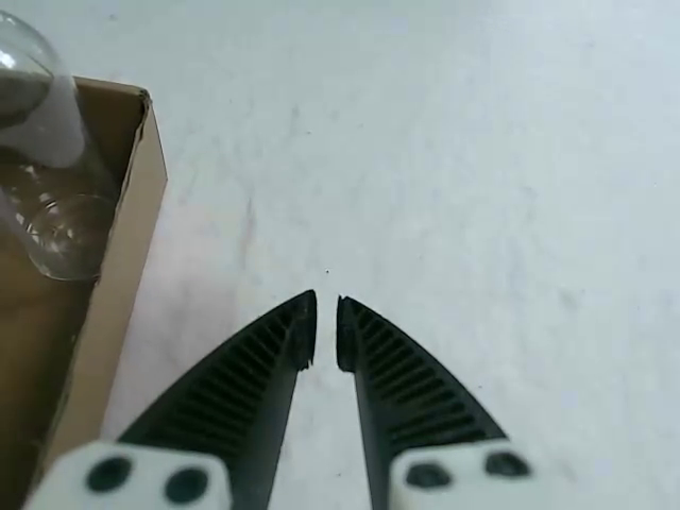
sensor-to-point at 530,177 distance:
26.3 centimeters
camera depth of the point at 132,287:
17.7 centimeters
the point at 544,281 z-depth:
23.0 centimeters
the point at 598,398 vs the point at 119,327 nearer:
The point at 119,327
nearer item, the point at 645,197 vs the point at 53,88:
The point at 53,88
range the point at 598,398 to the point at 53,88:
22.2 centimeters
